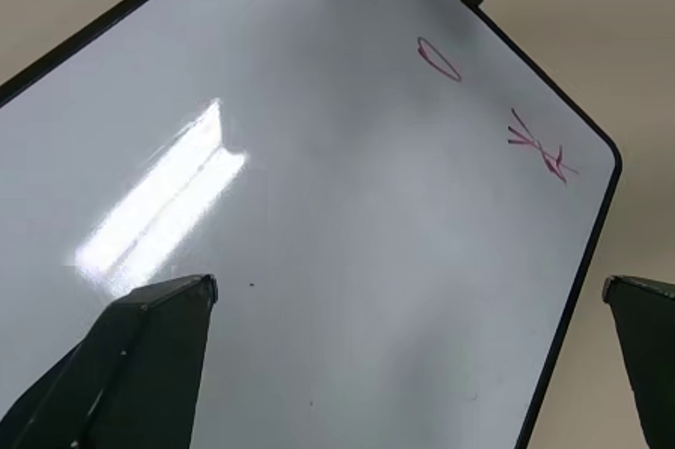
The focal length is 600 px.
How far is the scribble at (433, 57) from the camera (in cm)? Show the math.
True size ≈ 2.0 cm
Edges: (418, 42), (458, 81)
Size in pixels = √((458 − 418)² + (81 − 42)²) = 56 px
Depth = focal length × true size ÷ size in pixels = 600 × 2.0 ÷ 56 = 21.4 cm
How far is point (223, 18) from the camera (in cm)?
17.4
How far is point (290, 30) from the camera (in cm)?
18.5
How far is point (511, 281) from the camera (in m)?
0.199
